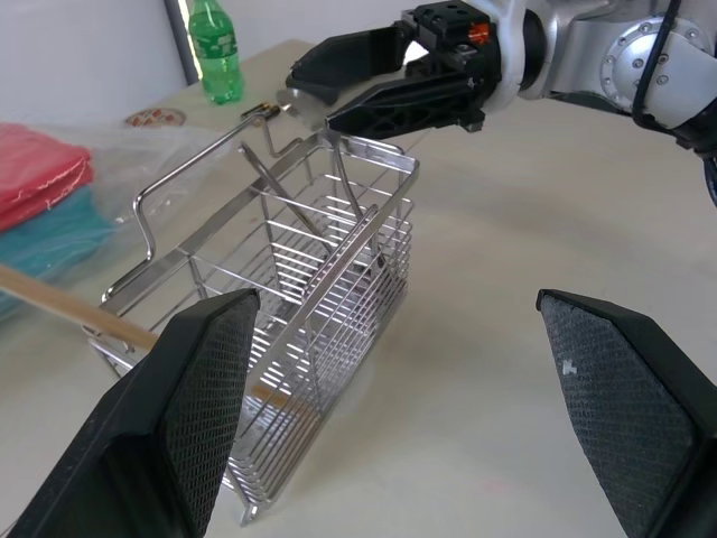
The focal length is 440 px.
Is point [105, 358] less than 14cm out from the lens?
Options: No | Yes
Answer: No
